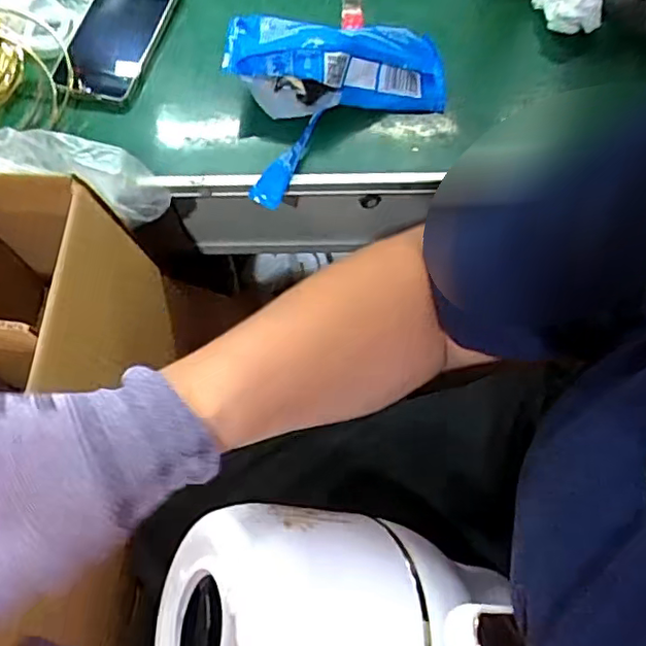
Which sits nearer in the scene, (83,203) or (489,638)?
(489,638)

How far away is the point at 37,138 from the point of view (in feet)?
1.605

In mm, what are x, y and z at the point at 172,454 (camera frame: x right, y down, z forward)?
(-59, 52, 241)

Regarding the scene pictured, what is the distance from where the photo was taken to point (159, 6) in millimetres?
622

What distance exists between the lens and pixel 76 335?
0.450 metres

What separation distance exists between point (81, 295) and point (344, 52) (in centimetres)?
29.2

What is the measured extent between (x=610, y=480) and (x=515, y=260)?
148 mm

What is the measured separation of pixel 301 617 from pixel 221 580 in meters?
0.047

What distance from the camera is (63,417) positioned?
0.227m

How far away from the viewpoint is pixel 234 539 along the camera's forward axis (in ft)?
1.105

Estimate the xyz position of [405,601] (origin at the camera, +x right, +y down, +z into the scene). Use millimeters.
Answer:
(48, 161, 362)

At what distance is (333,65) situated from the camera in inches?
19.99

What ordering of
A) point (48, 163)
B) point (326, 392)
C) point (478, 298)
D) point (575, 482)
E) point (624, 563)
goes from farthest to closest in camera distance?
point (48, 163) → point (478, 298) → point (326, 392) → point (575, 482) → point (624, 563)

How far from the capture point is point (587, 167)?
0.339 m

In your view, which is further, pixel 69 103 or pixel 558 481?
pixel 69 103

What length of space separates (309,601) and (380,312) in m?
0.158

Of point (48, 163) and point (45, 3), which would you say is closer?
point (48, 163)

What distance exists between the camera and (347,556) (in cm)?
35.2

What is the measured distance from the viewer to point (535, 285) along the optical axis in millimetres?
371

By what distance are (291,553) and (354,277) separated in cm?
15.6

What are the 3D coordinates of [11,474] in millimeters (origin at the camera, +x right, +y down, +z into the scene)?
(-106, 51, 208)

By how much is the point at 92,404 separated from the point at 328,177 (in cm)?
33.4

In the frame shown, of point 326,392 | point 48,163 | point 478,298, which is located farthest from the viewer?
point 48,163
